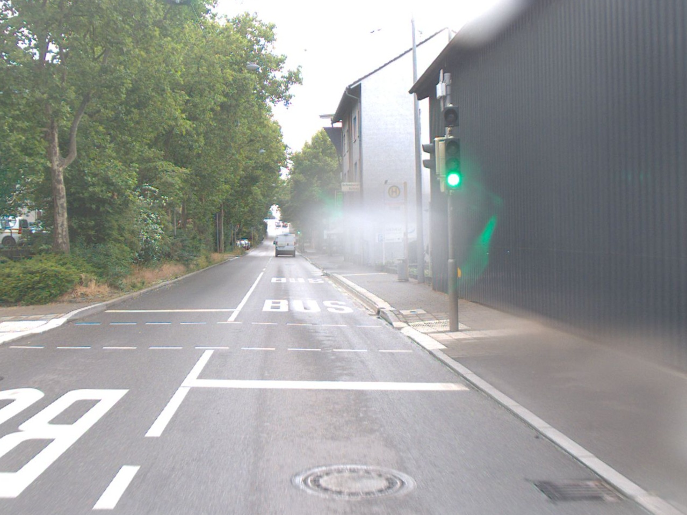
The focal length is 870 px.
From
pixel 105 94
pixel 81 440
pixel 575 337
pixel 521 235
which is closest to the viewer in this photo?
pixel 81 440

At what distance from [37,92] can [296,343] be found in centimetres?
1404

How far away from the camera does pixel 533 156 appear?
1551 centimetres

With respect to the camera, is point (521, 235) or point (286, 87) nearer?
point (521, 235)

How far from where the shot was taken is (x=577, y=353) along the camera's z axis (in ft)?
38.7

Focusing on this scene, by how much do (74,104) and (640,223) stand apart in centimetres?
1910

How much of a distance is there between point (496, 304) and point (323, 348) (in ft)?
21.5

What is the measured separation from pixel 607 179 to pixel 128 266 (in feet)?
63.7

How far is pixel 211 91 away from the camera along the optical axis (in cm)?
3859

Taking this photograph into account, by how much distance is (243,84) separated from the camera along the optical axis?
4374 cm

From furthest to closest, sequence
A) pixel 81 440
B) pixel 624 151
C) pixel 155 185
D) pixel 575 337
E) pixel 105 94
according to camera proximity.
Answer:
1. pixel 155 185
2. pixel 105 94
3. pixel 575 337
4. pixel 624 151
5. pixel 81 440

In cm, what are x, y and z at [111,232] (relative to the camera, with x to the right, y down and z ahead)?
(-701, -70, 2590)

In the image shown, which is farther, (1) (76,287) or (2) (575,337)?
(1) (76,287)

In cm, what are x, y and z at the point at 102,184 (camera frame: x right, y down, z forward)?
(-711, -206, 2530)

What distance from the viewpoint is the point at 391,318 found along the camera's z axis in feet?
60.1

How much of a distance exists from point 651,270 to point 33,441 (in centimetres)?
745

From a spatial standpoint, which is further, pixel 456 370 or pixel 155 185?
pixel 155 185

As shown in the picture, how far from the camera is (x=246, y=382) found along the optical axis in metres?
9.84

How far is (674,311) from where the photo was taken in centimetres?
1025

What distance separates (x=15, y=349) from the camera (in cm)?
1249

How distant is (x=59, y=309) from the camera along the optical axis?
62.6ft

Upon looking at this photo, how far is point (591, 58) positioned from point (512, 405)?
621 cm

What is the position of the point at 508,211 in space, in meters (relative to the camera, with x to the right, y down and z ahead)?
(3.29, -0.88, 17.48)
